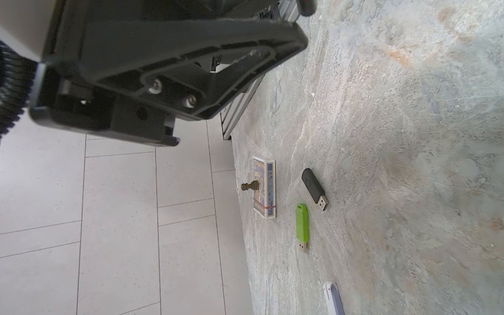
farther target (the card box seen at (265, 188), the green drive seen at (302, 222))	the card box
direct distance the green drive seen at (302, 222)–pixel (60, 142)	0.58 meters
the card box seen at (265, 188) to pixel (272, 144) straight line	0.07 meters
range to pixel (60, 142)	0.65 meters
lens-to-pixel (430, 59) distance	0.15 meters
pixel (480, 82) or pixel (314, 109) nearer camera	pixel (480, 82)
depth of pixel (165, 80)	0.13 meters
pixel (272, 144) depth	0.42 meters
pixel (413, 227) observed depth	0.18 meters
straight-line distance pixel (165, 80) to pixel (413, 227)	0.19 meters
